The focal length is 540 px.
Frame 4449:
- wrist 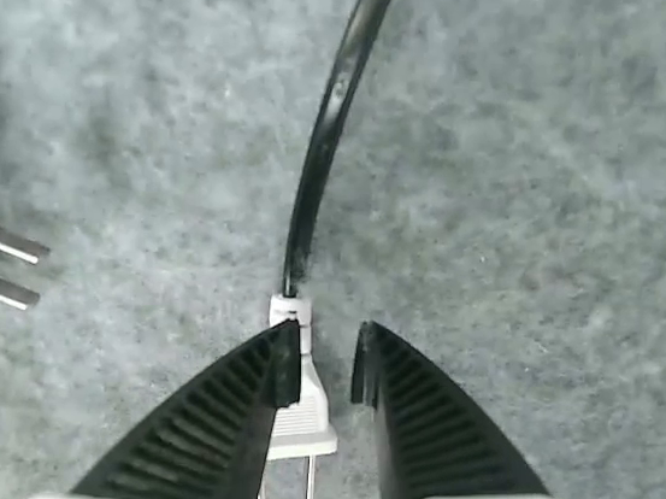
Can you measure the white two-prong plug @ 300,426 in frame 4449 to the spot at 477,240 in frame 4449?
6.0 centimeters
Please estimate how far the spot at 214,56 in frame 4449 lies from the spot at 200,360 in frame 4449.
7.3 centimeters
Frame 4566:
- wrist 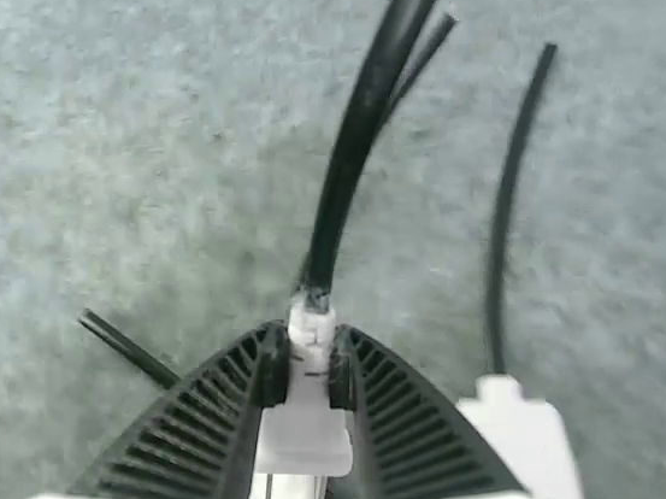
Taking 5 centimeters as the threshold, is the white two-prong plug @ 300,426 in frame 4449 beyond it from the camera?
yes
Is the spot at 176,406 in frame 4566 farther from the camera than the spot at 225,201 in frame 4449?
no
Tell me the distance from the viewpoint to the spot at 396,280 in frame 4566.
18.4 centimeters
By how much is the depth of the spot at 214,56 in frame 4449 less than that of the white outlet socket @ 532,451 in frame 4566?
2.6 centimeters
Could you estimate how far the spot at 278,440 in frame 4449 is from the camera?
12.6 centimeters
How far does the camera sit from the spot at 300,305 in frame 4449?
13.0 centimeters
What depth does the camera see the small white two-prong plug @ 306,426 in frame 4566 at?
12.3 centimeters
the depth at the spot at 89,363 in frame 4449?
13.9 centimeters
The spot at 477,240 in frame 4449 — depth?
12.5 centimeters
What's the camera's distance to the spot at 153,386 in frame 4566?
18.0 centimeters
